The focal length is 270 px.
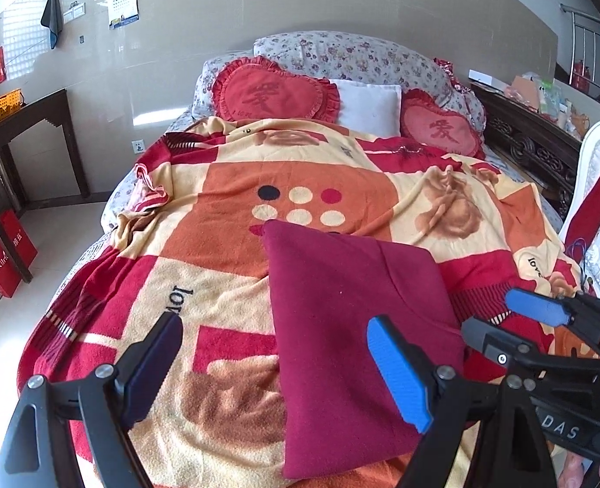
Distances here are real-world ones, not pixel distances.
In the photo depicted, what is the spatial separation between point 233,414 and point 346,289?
0.158 meters

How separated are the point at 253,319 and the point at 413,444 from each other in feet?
0.675

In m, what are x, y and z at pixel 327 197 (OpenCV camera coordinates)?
(0.045, -0.074, 0.423)

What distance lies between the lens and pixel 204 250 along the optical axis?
330 mm

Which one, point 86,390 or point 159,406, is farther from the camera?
point 159,406

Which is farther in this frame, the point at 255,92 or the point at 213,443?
the point at 255,92

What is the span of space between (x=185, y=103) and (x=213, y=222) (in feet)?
3.792

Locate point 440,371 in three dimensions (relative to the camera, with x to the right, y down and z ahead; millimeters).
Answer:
(48, 42, 73)

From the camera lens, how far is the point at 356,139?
2.120ft

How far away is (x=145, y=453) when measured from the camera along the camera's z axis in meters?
0.145

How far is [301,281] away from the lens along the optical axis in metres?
0.250

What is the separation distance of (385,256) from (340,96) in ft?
2.441

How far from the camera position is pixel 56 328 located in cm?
20.9

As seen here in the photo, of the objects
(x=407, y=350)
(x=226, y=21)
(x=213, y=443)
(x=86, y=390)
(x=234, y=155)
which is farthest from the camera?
(x=226, y=21)

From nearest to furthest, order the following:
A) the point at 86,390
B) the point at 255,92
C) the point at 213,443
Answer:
the point at 86,390 → the point at 213,443 → the point at 255,92

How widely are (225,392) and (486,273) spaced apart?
402 millimetres

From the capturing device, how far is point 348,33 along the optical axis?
0.854 m

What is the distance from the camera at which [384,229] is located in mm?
400

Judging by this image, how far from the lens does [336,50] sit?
84.3 cm

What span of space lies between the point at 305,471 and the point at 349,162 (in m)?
0.479

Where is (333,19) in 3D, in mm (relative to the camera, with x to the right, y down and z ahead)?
(197, -1070, 941)

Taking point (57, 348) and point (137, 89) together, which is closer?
point (57, 348)

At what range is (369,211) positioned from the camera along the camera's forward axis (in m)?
0.416
